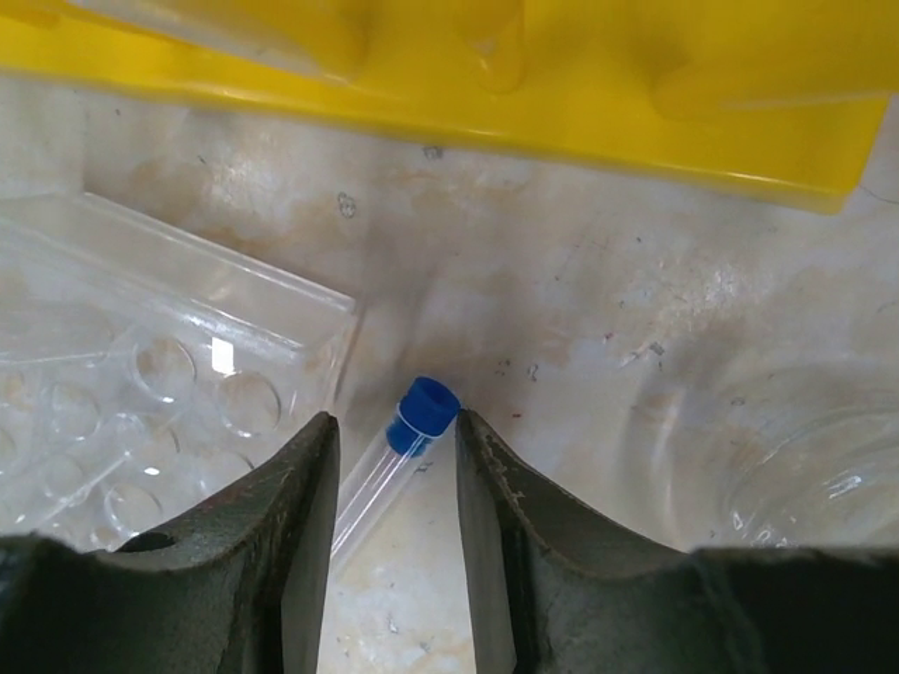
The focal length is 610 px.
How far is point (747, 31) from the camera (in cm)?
10.4
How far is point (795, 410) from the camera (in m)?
0.136
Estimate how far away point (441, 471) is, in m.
0.157
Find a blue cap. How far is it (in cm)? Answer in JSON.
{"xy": [429, 407], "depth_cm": 14.1}
